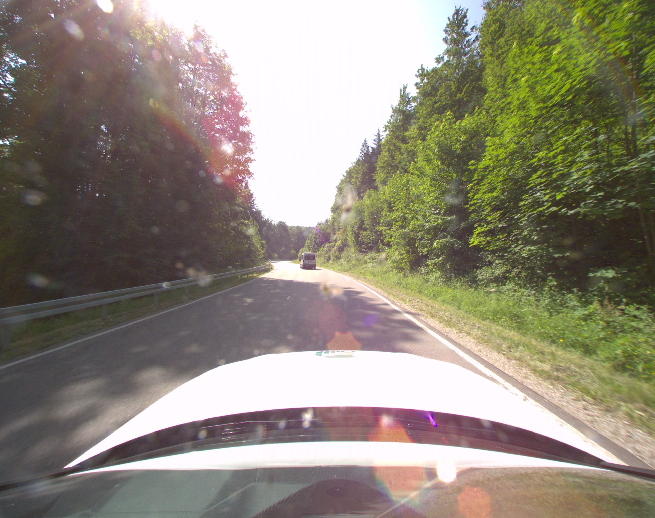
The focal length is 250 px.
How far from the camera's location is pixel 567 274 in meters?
6.67

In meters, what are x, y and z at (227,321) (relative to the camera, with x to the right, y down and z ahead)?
(-2.65, 1.61, 6.20)

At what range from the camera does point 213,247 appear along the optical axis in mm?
19057

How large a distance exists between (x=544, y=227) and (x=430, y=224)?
575cm

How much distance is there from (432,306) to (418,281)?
5739mm

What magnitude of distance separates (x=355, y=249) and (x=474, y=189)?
3227cm

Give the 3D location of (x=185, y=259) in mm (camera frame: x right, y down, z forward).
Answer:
(-10116, 98, 16930)

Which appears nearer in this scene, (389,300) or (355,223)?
(389,300)

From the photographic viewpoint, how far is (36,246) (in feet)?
45.1

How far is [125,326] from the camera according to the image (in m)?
6.04

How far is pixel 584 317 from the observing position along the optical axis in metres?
5.14

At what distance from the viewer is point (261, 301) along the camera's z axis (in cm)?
914

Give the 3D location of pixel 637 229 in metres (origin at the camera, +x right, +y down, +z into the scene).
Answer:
(6.94, -0.63, 5.58)

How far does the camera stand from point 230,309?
25.7ft

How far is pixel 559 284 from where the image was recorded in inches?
262

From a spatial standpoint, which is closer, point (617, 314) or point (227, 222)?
point (617, 314)

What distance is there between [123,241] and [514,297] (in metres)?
18.0

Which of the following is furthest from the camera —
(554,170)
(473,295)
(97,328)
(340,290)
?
(340,290)

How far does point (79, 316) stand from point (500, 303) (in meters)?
12.5

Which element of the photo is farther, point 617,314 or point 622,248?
point 622,248

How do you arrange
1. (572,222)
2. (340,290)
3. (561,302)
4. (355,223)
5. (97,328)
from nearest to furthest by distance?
(97,328), (561,302), (572,222), (340,290), (355,223)

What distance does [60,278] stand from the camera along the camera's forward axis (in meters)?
11.1

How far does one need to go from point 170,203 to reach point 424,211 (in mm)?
17581
